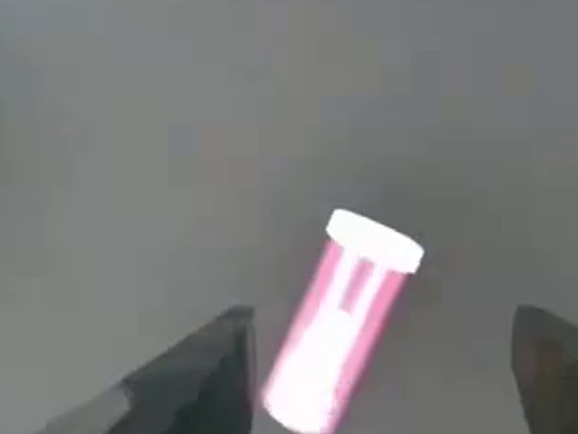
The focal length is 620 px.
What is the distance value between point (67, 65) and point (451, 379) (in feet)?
0.52

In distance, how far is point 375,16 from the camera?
18.9 cm

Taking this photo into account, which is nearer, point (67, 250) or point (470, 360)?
point (470, 360)

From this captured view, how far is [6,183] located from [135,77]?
0.06m

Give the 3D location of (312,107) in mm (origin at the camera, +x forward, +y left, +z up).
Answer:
(193, -8, 34)

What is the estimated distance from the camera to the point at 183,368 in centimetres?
7.9

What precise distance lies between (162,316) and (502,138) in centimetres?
12.2

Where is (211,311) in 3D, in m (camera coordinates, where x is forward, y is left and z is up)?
(0.201, 0.025, -0.031)

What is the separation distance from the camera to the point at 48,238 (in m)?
0.21

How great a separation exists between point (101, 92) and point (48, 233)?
0.05 meters

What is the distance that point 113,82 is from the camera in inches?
8.02

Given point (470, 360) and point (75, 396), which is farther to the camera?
point (75, 396)

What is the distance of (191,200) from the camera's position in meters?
0.20

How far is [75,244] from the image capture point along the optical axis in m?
0.21

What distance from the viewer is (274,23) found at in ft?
0.64

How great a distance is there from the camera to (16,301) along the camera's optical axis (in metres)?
0.21

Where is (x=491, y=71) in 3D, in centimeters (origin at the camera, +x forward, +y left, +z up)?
(18.4, -6.1, 4.4)

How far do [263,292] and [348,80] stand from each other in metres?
0.07

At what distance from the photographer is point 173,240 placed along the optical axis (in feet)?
0.66

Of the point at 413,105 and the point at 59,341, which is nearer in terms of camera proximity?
the point at 413,105

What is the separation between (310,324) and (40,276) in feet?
0.31
